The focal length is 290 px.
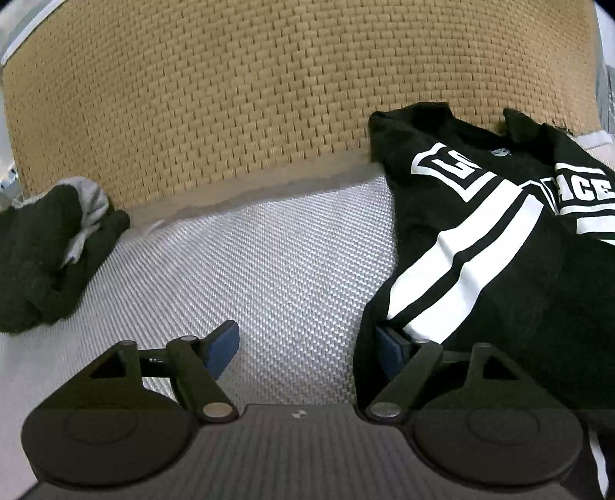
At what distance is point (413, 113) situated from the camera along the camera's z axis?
11.00 inches

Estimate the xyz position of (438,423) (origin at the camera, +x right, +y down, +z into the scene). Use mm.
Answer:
(28, 36, 50)

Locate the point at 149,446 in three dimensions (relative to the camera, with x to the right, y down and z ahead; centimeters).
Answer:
(-3.3, 3.8, 4.2)

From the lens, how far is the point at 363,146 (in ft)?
1.042

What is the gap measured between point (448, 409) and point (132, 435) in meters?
0.071

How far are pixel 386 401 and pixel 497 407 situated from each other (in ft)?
0.095

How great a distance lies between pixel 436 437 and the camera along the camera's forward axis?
4.6 centimetres

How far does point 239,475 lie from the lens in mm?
39

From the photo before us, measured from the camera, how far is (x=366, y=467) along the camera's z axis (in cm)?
4.1

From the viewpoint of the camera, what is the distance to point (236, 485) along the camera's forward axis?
0.122 ft

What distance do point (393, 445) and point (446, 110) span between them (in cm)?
33.9

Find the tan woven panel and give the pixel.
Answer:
[268,96]

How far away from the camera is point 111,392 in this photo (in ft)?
0.181

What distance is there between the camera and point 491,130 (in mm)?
296

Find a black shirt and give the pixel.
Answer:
(499,246)

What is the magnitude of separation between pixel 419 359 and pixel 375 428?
0.132 ft
